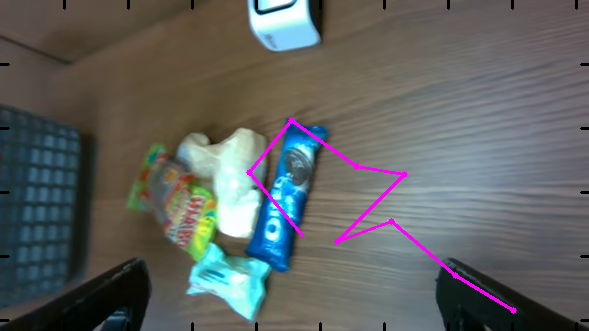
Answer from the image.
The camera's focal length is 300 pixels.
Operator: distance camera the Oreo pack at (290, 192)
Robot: Its depth is about 0.381 m.
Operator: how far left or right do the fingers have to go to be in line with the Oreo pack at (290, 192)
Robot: Around 0.004 m to the left.
